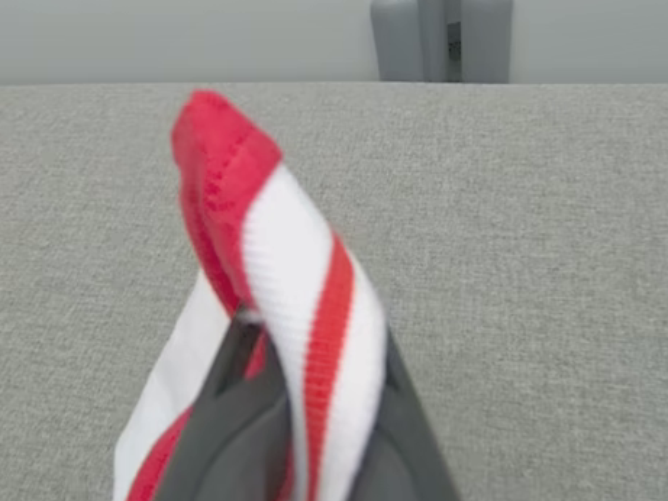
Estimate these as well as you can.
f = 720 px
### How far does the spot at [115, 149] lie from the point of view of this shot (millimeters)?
310

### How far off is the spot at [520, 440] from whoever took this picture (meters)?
0.200

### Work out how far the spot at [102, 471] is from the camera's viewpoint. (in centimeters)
20.9

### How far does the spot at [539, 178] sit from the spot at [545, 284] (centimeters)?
5.0

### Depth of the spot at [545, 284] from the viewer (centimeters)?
23.2

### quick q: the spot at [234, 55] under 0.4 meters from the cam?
no

